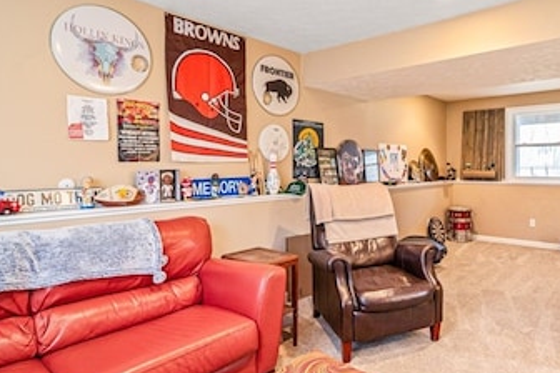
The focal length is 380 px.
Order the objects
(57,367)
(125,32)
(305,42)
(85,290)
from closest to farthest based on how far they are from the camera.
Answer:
(57,367)
(85,290)
(125,32)
(305,42)

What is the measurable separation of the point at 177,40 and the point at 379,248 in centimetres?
223

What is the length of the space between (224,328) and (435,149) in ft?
15.9

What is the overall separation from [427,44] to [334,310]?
82.8 inches

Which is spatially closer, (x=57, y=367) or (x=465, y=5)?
(x=57, y=367)

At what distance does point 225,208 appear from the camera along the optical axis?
312 cm

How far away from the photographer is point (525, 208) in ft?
16.5

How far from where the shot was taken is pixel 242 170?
3348 millimetres

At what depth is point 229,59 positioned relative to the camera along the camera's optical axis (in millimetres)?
3220

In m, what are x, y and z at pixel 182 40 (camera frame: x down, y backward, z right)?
(-1.09, -2.96, -0.66)

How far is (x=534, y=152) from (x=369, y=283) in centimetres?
426

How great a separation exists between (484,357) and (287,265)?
4.73ft

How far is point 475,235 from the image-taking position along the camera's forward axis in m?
5.62

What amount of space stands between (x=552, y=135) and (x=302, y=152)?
4.00 metres

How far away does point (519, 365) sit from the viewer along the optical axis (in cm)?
212

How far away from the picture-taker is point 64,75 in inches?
99.6

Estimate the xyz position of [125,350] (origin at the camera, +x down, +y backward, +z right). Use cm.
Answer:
(71, -189, -62)

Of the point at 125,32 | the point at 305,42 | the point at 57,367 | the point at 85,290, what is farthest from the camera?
the point at 305,42

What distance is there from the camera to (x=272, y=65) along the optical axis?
3.49 meters

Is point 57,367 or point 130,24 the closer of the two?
point 57,367

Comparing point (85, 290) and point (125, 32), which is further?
point (125, 32)

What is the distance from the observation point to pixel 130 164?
280cm

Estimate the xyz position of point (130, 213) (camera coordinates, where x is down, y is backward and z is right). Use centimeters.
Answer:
(16, -270, -88)
